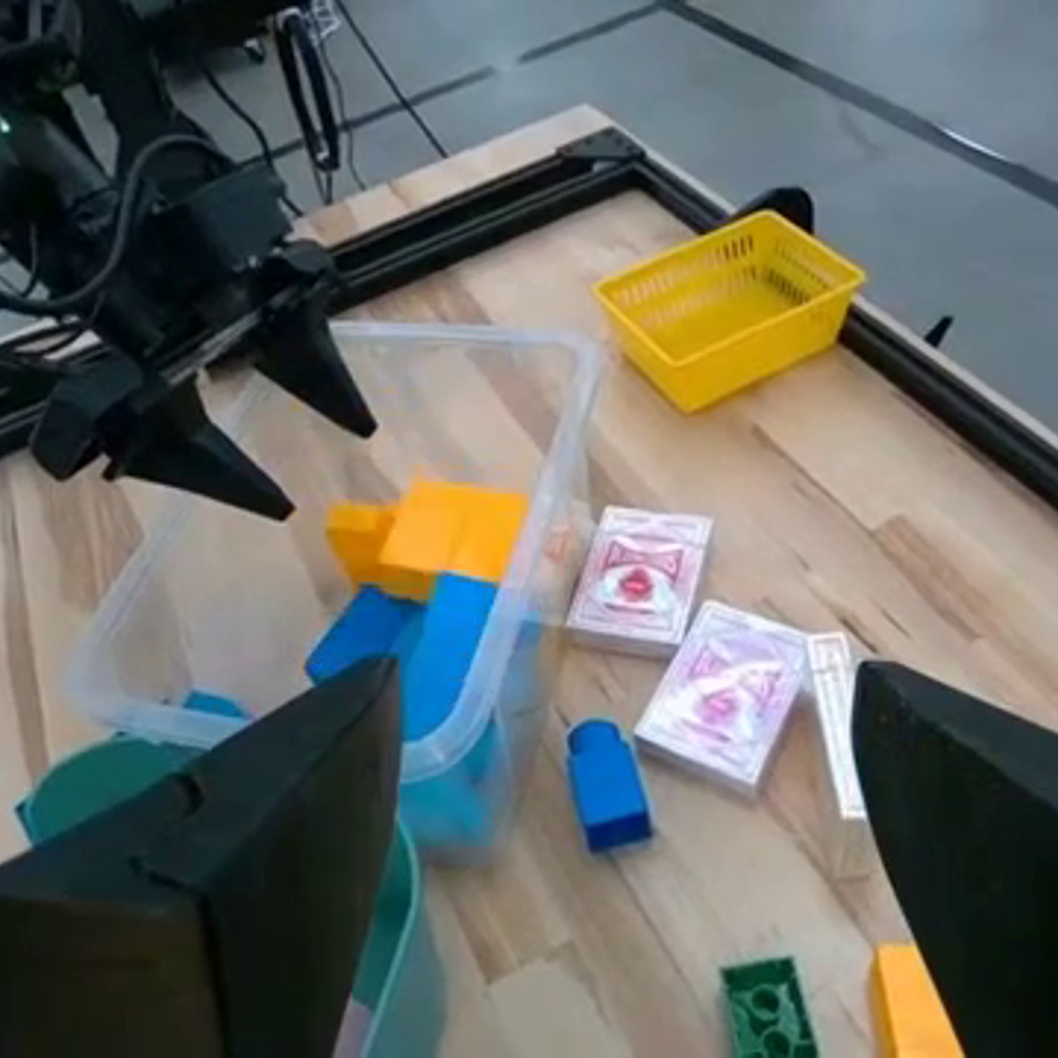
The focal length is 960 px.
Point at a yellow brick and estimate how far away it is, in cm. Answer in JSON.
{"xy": [909, 1012], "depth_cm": 37.3}
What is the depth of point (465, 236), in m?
0.83
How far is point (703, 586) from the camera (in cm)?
55.9
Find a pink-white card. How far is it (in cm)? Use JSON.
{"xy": [721, 706], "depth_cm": 48.5}
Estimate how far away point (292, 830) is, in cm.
7.1
